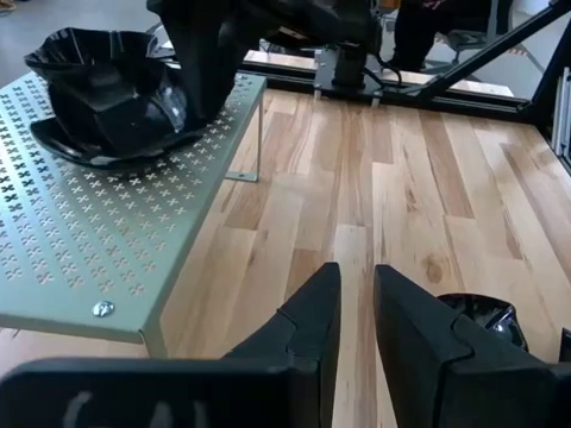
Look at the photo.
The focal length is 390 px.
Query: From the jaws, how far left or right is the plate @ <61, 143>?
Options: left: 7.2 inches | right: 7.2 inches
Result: left: 7.2 inches
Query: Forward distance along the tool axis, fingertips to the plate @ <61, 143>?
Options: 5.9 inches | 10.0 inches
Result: 5.9 inches
